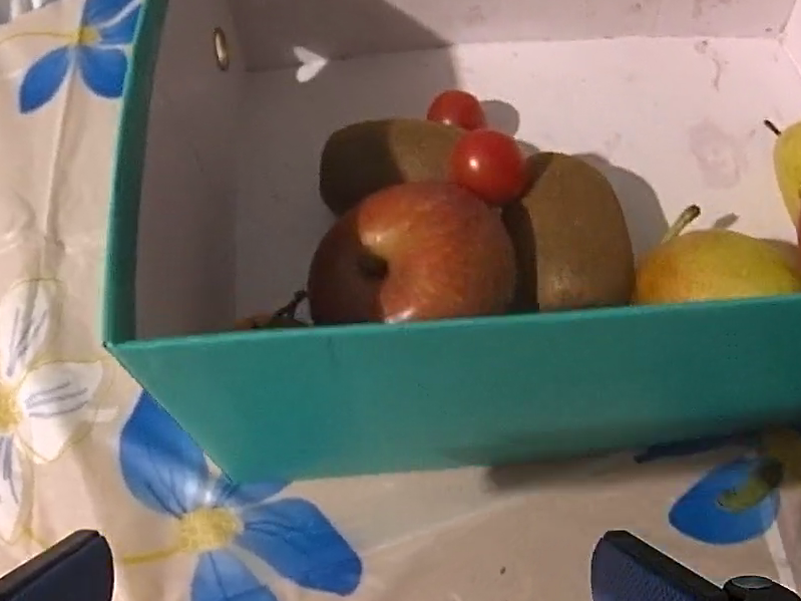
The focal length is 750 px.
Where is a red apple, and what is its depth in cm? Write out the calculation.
Location: (416, 252)
Edges: (313, 259), (512, 243)
Size in the image = √((512 − 313)² + (259 − 243)²) = 200 px
Physical size ≈ 6.3 cm
Distance from the camera = focal length × physical size ÷ size in the image = 750 × 6.3 ÷ 200 = 23.6 cm
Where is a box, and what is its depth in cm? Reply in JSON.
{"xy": [656, 3], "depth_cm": 30.4}
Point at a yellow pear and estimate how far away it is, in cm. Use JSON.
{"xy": [689, 266], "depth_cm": 21.5}
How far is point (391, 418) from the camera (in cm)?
19.8
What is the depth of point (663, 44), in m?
0.321
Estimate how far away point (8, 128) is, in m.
0.351
